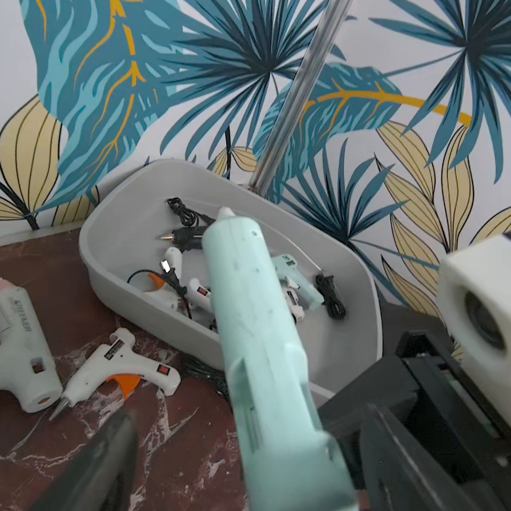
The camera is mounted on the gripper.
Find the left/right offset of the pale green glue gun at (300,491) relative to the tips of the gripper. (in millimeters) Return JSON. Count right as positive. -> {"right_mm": 11}
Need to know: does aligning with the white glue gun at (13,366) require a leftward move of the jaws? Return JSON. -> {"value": true}
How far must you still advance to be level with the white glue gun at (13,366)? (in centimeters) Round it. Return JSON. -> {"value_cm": 21}
